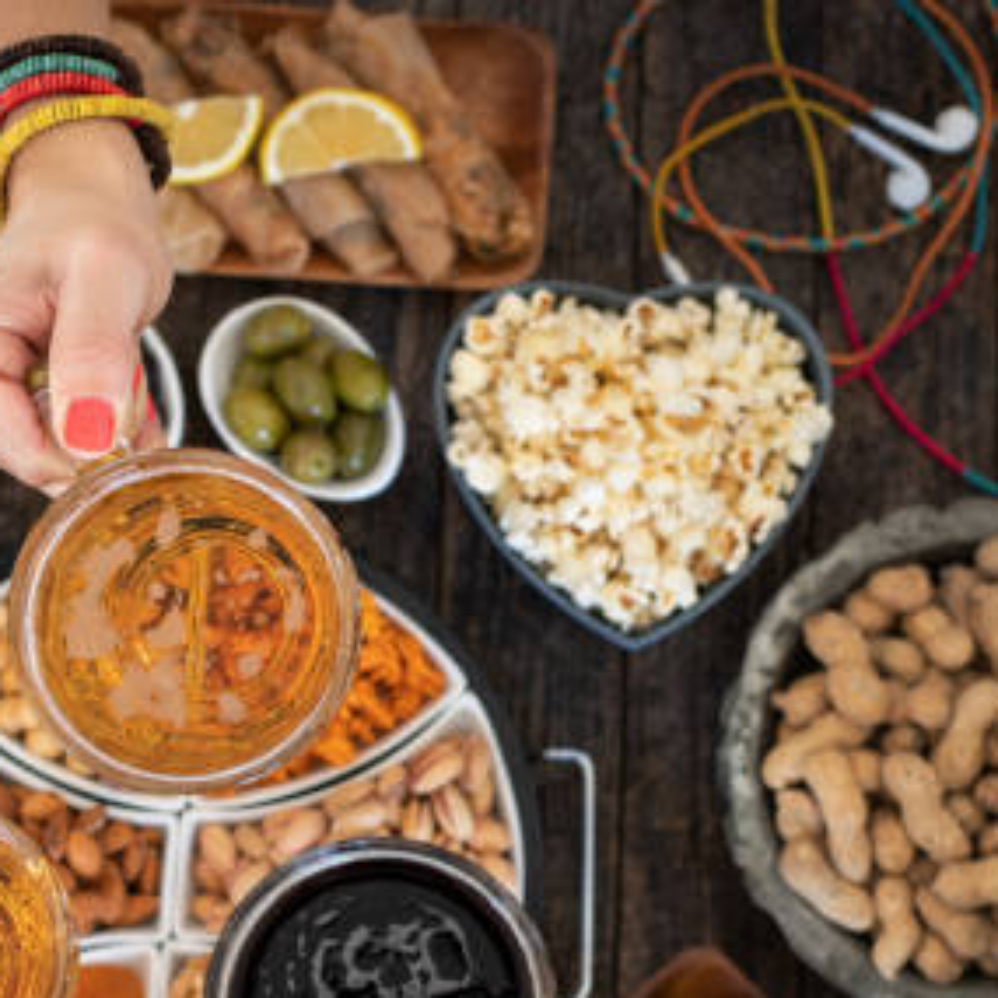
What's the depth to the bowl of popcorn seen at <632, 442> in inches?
I'd estimate 28.6 inches.
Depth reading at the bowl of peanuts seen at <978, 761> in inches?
The camera is 29.1 inches from the bowl of peanuts seen at <978, 761>.
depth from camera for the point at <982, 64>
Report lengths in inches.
Its depth is about 31.8 inches.
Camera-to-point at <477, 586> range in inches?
31.1 inches from the camera.
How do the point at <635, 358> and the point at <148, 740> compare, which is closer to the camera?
The point at <148, 740> is nearer the lens.
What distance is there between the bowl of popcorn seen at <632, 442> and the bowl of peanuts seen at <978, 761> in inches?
About 6.7 inches.
